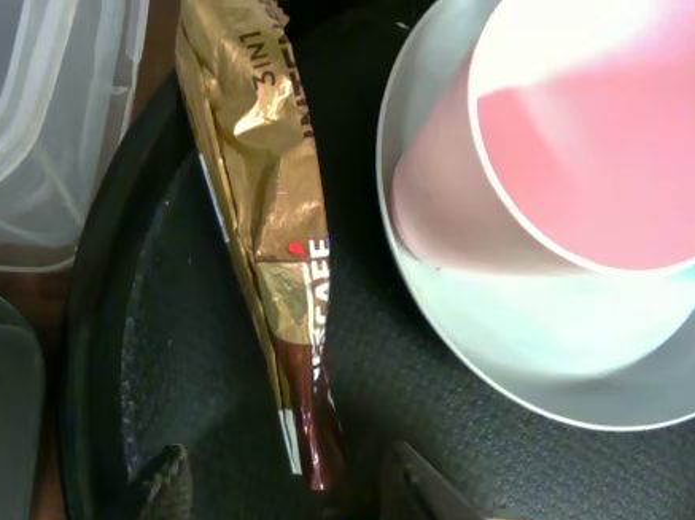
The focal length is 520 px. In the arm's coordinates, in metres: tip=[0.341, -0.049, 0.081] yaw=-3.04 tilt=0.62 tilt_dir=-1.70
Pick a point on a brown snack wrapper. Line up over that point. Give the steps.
Brown snack wrapper: at (237, 72)
Where the gripper would land: (246, 418)
Error right in the image ≈ -0.008 m
Error up in the image ≈ 0.105 m
Image right, in the arm's axes = (cos(yaw), sin(yaw)) = (cos(-3.04), sin(-3.04)) = (-0.995, -0.101)
Image up, in the arm's axes = (-sin(yaw), cos(yaw)) = (0.101, -0.995)
Move = error right × image right + error up × image up = -0.008 × (-0.995, -0.101) + 0.105 × (0.101, -0.995) = (0.019, -0.104) m
Goal = tip + move = (0.341, -0.049) + (0.019, -0.104) = (0.360, -0.153) m
Length of the move = √(0.019² + (-0.104)²) = 0.106 m
Lined up to begin with (within 0.02 m)? 0.106 ≥ 0.02, so no
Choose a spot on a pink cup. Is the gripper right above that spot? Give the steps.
Pink cup: at (503, 210)
Where the gripper would land: (246, 418)
Error right in the image ≈ 0.049 m
Error up in the image ≈ 0.053 m
Image right, in the arm's axes = (cos(yaw), sin(yaw)) = (cos(-3.04), sin(-3.04)) = (-0.995, -0.101)
Image up, in the arm's axes = (-sin(yaw), cos(yaw)) = (0.101, -0.995)
Move = error right × image right + error up × image up = 0.049 × (-0.995, -0.101) + 0.053 × (0.101, -0.995) = (-0.043, -0.058) m
Goal = tip + move = (0.341, -0.049) + (-0.043, -0.058) = (0.298, -0.107) m
Length of the move = √((-0.043)² + (-0.058)²) = 0.072 m
Lined up (within 0.02 m)? 0.072 ≥ 0.02, so no
